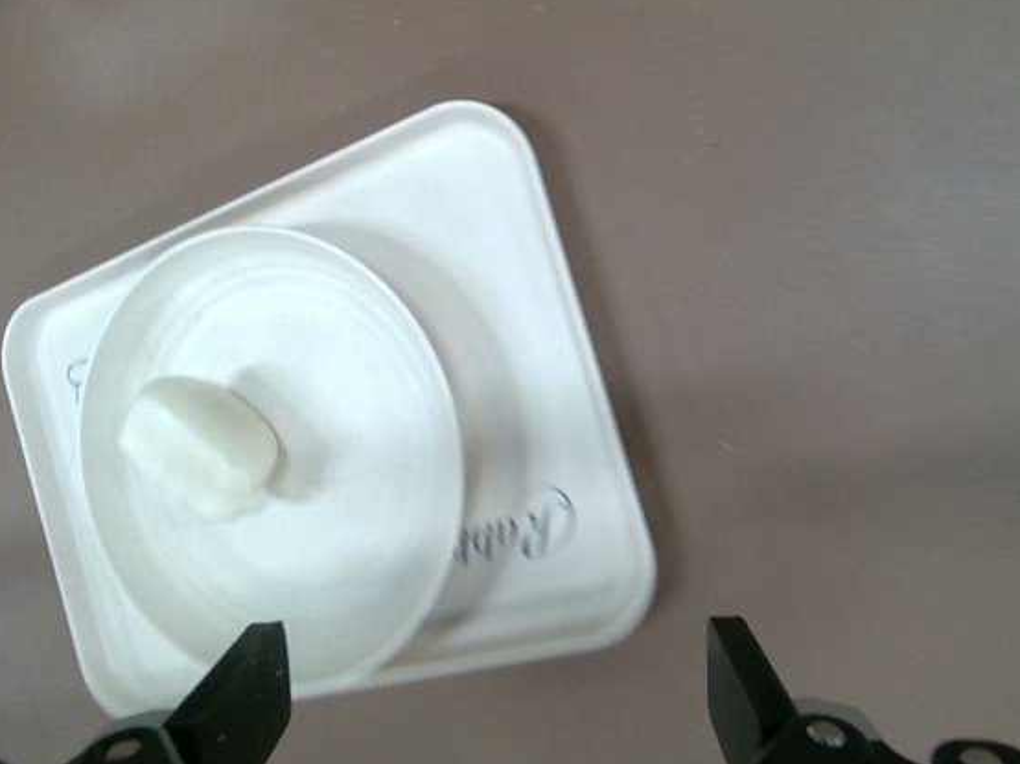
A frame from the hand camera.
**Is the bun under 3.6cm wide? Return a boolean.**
False

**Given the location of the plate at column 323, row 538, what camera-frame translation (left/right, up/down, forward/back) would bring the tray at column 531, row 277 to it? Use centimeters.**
Left: 9.3cm, down: 11.1cm, forward: 3.7cm.

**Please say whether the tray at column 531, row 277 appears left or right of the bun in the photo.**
Right.

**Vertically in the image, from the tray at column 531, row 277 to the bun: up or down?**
Down.

